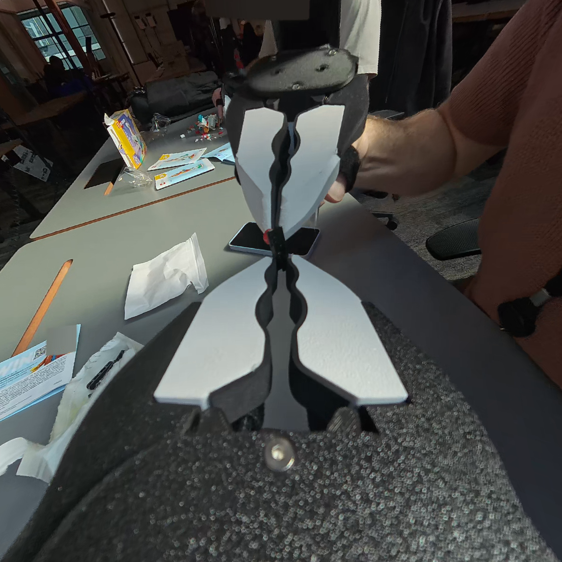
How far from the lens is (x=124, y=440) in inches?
2.21

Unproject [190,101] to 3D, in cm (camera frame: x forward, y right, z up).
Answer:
(124.9, -44.3, 88.5)

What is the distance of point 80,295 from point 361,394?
532 mm

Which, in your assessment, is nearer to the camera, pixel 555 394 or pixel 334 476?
pixel 334 476

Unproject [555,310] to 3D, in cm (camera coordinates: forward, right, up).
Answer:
(20.3, 21.8, -2.3)

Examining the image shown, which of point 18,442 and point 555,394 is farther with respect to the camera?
point 555,394

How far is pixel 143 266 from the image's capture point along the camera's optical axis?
0.462 m

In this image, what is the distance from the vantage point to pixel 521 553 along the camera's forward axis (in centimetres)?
4.2

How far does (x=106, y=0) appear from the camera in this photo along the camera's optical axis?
4.573m

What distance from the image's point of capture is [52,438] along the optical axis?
188 mm

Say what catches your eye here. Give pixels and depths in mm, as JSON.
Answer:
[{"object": "phone", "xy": [247, 240], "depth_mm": 449}, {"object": "leaflet", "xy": [25, 381], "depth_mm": 336}, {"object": "white bag", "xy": [164, 279], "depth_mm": 405}, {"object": "small black Lego beam", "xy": [277, 245], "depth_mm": 128}, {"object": "grey table", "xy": [108, 256], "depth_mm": 522}]

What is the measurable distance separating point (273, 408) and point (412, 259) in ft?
0.867

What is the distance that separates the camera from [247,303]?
95 millimetres

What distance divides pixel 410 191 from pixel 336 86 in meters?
0.248

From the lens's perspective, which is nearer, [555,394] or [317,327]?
[317,327]

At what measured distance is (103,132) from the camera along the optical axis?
4.038m

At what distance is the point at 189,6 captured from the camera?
428.8cm

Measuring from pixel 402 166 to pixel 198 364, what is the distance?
34.3cm
